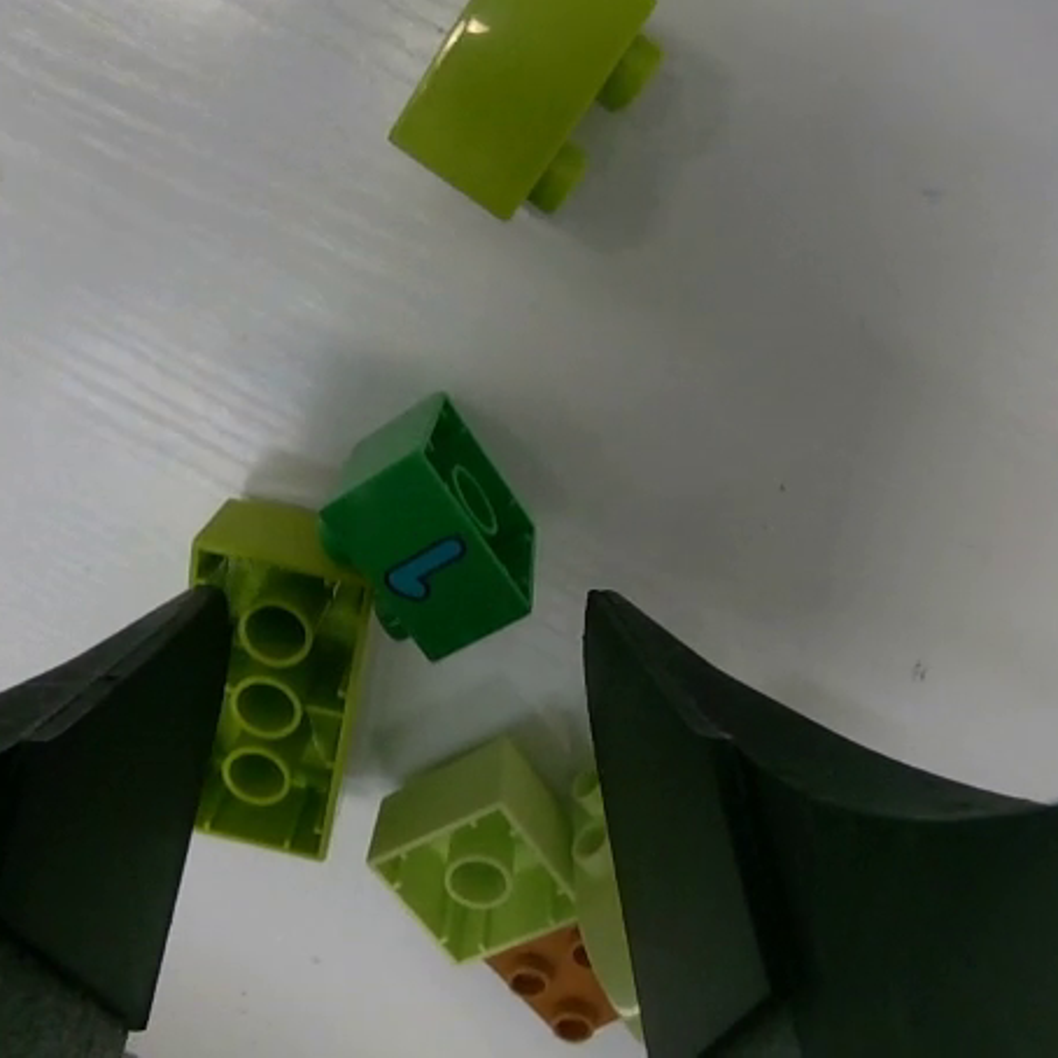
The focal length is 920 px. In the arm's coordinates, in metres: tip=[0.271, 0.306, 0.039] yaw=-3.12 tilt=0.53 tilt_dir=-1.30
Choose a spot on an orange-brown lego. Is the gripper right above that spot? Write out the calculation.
Orange-brown lego: at (548, 970)
Spot straight below the gripper: (401, 609)
Offset right in the picture ≈ 0.027 m
Offset up in the picture ≈ -0.095 m
Picture right, in the arm's axes = (cos(yaw), sin(yaw)) = (cos(-3.12), sin(-3.12)) = (-1.000, -0.022)
Picture up, in the arm's axes = (-sin(yaw), cos(yaw)) = (0.022, -1.000)
Move = offset right · picture right + offset up · picture up = 0.027 · (-1.000, -0.022) + (-0.095) · (0.022, -1.000) = (-0.029, 0.094) m
New position = tip + move = (0.271, 0.306) + (-0.029, 0.094) = (0.242, 0.400) m
Distance to move = √((-0.029)² + 0.094²) = 0.098 m
Lined up (within 0.02 m)? 0.098 ≥ 0.02, so no
